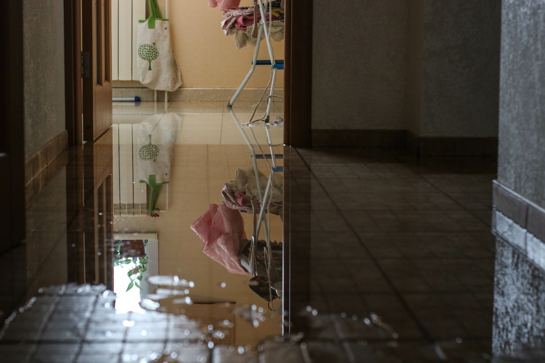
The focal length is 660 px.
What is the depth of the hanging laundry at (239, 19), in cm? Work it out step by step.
Edge pixels: (221, 22), (253, 22)
Actual span ~ 22.8 cm
Apparent span = 253 - 221 = 32 px
Distance = focal length * actual span / apparent span = 660 * 22.8 / 32 = 470.2 cm
